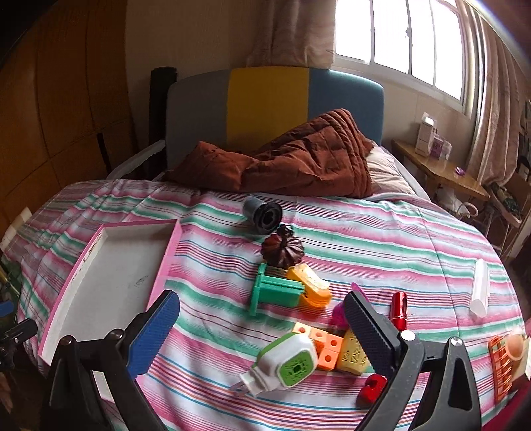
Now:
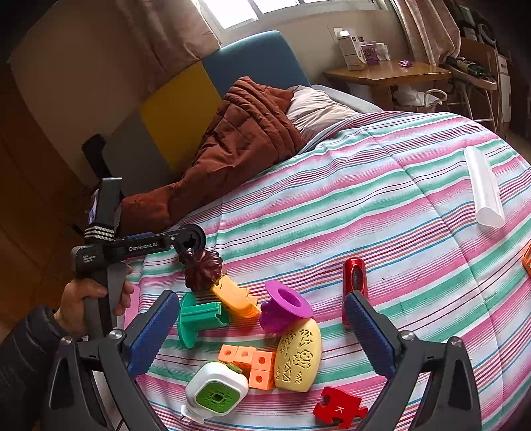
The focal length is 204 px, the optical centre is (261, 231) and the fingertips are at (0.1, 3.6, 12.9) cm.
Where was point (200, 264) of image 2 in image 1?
[286, 244]
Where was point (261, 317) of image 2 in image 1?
[332, 310]
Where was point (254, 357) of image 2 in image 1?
[327, 339]
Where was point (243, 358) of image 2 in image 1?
[317, 337]
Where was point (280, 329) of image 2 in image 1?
[345, 324]
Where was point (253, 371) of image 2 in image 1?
[324, 350]
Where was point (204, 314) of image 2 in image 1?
[288, 289]
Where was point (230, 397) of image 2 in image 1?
[305, 370]
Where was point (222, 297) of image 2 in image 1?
[303, 280]
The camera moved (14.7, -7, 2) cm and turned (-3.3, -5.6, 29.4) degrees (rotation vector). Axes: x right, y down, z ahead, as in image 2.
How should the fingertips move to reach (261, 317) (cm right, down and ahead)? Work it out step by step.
Match in image 1: (332, 310)
Lens distortion: too large to triangulate
Depth by eye ≈ 19.4 cm
Right of the camera ≈ 0.0 cm
Down from the camera ≈ 8.8 cm
Offset = (right, down, depth) - fingertips = (0.0, 8.8, 19.4) - (0.1, 3.6, 12.9) = (-0.1, 5.2, 6.5) cm
Between the fingers? no
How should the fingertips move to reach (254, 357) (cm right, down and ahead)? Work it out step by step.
Match in image 1: (327, 339)
Lens distortion: too large to triangulate
Depth by eye ≈ 17.2 cm
Right of the camera ≈ -0.7 cm
Down from the camera ≈ 12.3 cm
Offset = (right, down, depth) - fingertips = (-0.7, 12.3, 17.2) - (0.1, 3.6, 12.9) = (-0.8, 8.7, 4.3) cm
Between the fingers? no
